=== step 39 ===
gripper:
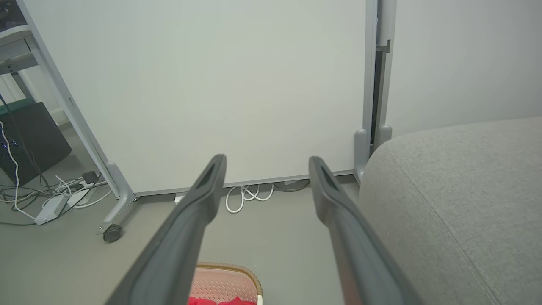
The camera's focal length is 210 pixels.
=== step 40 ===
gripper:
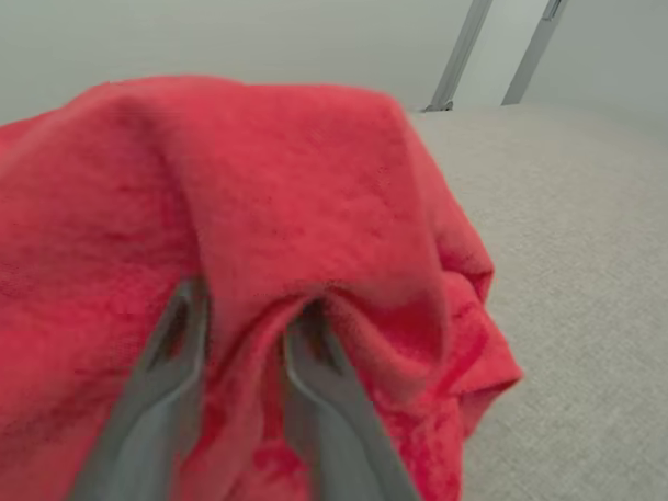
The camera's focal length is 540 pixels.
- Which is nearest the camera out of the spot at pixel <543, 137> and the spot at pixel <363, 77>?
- The spot at pixel <543, 137>.
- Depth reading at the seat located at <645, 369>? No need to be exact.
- 27 centimetres.
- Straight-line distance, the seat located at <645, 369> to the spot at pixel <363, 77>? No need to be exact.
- 77 centimetres.
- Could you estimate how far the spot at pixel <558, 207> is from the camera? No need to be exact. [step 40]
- 41 centimetres.
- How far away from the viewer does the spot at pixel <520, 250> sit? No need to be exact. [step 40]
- 34 centimetres.
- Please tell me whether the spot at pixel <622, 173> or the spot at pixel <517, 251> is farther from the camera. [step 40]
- The spot at pixel <622, 173>.
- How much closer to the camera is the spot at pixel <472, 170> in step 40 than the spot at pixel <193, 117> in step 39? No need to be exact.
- 25 centimetres.
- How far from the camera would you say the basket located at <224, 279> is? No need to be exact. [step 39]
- 45 centimetres.
